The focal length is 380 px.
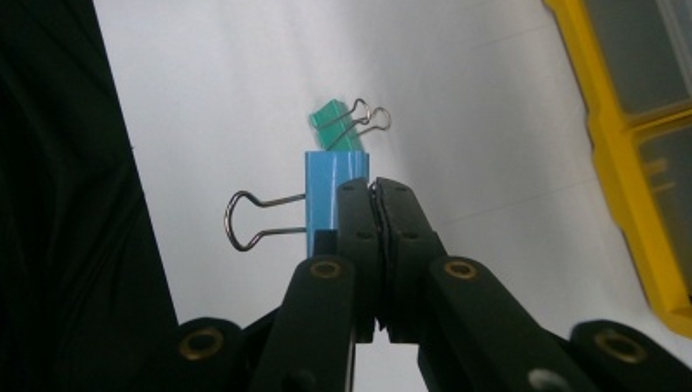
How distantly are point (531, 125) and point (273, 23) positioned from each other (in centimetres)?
21.1

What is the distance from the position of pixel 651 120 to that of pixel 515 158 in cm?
8.1

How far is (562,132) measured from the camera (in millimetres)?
283

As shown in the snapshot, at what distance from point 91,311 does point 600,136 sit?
1.451 feet

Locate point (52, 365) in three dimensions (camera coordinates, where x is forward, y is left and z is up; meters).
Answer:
(0.341, 0.272, -0.157)

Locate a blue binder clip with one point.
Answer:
(330, 191)

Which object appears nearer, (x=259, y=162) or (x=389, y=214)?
(x=389, y=214)

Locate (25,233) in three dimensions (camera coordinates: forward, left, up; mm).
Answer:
(301, 261, -30)

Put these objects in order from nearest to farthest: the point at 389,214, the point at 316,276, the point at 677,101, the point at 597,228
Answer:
the point at 316,276
the point at 389,214
the point at 677,101
the point at 597,228

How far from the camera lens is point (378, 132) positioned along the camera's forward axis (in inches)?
11.23

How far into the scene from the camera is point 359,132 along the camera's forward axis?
0.284 metres

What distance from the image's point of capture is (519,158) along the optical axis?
283mm

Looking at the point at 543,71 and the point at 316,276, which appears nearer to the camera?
the point at 316,276

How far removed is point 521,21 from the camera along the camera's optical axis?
28.7cm

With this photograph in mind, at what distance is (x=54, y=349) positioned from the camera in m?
0.337

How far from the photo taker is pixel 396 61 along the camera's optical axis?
0.944ft

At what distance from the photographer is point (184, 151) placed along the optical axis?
0.940ft

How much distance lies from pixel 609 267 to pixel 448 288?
275 millimetres
